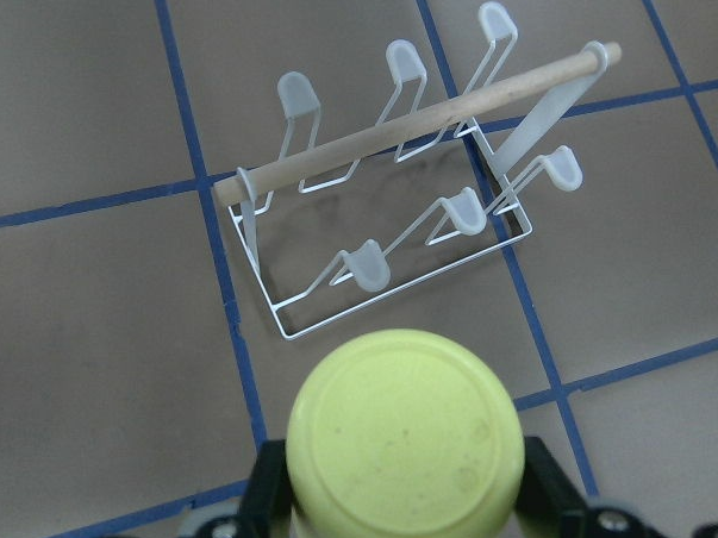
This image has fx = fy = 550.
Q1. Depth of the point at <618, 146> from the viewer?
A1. 52.4 cm

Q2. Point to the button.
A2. no button in view

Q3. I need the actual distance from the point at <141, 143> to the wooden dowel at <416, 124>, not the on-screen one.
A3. 26.8 cm

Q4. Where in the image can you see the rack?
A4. <379, 206>

